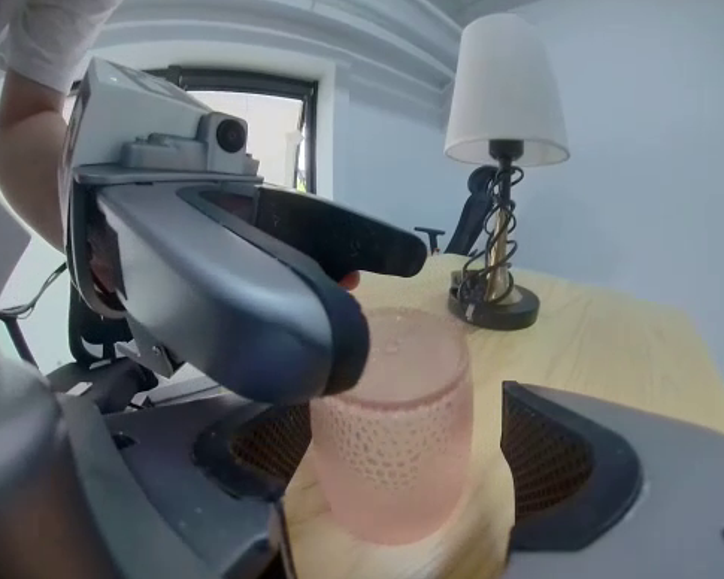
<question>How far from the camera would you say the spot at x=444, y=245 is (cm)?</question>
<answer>178.4 centimeters</answer>
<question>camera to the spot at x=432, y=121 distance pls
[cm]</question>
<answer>149.2 centimeters</answer>
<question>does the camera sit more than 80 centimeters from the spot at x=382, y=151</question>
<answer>yes</answer>
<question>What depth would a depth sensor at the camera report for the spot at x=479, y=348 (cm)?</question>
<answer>21.6 centimeters</answer>
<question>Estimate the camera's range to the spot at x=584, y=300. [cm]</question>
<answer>27.9 centimeters</answer>
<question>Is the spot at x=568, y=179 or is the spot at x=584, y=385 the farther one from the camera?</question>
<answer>the spot at x=568, y=179</answer>
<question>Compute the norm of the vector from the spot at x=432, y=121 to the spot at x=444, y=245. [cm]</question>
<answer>105.2 centimeters</answer>
